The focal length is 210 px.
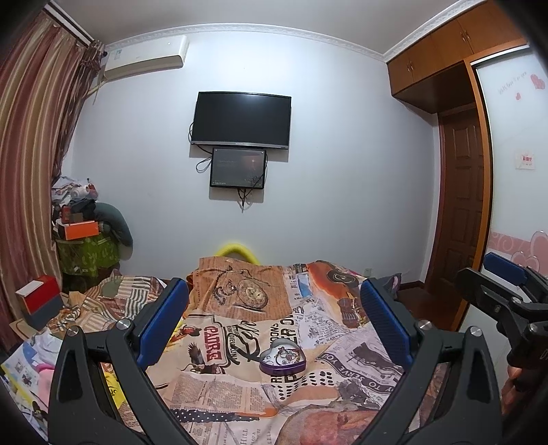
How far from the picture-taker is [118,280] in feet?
2.993

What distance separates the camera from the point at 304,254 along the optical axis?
1.728 m

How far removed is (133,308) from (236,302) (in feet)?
1.829

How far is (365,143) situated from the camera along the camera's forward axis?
167.0cm

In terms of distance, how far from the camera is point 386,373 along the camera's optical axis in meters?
0.305

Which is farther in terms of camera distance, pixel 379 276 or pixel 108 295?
pixel 379 276

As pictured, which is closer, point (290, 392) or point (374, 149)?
point (290, 392)

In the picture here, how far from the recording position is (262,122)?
145.6 cm

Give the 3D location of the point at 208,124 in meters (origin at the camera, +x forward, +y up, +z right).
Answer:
(1.398, 0.719, -0.495)

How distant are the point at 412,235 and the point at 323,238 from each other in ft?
3.534

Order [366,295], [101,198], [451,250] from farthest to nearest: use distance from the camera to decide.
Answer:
[451,250] → [101,198] → [366,295]

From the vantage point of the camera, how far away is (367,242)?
180.6cm

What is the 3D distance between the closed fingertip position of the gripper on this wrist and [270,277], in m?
0.854

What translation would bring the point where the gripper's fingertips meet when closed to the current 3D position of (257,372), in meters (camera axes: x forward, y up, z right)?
(0.240, -0.297, -0.038)

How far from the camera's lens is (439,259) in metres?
1.724

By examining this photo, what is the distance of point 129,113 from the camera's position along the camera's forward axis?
4.376 feet

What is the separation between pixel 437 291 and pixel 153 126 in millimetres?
3170

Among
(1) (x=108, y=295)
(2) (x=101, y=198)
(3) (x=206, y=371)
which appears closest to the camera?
(3) (x=206, y=371)

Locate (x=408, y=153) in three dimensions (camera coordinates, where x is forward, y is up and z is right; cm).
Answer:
(175.1, 68.7, 136.8)

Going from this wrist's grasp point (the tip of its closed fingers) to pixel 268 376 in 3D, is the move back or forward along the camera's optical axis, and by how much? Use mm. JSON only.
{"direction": "forward", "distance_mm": 230}

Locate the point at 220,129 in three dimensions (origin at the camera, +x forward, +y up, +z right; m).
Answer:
(1.420, 0.670, -0.397)

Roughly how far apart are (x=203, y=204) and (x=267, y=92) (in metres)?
1.041

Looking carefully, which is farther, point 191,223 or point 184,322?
point 191,223

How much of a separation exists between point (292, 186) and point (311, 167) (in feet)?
0.719

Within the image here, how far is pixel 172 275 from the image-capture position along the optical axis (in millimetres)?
1582

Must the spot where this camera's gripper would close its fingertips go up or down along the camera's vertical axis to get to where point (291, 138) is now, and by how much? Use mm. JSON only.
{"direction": "up", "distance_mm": 687}

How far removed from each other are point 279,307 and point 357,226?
1257 mm
